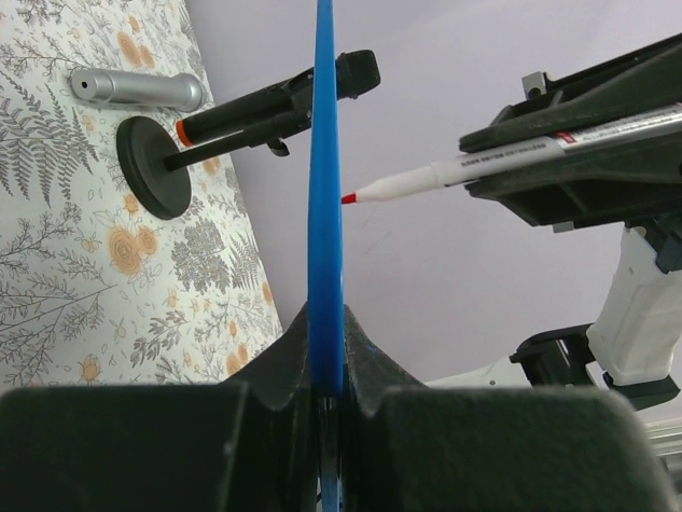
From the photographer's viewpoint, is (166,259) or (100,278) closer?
(100,278)

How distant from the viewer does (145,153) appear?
17.11 inches

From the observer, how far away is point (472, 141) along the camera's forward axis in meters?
0.15

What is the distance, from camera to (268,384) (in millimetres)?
77

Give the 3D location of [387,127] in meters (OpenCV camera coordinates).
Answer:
(0.082, -0.227, 0.752)

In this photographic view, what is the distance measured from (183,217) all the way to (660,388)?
1.788 feet

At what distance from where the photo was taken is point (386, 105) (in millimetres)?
748

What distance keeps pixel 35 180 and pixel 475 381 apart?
0.47 meters

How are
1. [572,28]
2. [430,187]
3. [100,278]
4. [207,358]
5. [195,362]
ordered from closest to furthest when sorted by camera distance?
[430,187] < [100,278] < [195,362] < [207,358] < [572,28]

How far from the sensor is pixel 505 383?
468mm

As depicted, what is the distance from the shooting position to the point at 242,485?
0.03 m

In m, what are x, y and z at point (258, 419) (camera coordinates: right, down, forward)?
(-0.007, 0.014, 0.036)

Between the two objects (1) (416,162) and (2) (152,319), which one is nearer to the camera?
(2) (152,319)

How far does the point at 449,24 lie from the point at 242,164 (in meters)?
0.43

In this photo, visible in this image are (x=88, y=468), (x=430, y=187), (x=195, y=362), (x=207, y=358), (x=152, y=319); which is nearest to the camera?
(x=88, y=468)

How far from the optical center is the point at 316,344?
8.7 centimetres

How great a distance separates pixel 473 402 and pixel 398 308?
0.77m

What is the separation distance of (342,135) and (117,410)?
76.6 cm

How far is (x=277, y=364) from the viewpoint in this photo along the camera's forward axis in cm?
8.8

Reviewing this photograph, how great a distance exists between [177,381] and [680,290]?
44.2 cm

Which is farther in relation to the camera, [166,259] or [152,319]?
[166,259]

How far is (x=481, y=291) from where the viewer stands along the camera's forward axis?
774mm

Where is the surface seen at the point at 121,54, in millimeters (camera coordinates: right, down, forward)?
(-248, -227, 470)
